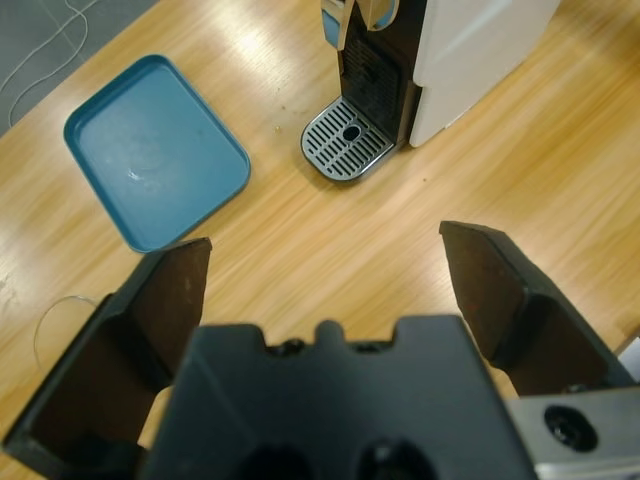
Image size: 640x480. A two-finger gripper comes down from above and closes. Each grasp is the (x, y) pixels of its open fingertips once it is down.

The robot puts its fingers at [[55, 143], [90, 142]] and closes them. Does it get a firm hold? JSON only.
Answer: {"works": true}

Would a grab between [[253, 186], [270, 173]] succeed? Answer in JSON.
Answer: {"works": false, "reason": "misses"}

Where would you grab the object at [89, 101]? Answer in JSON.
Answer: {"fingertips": [[198, 115], [216, 101]]}

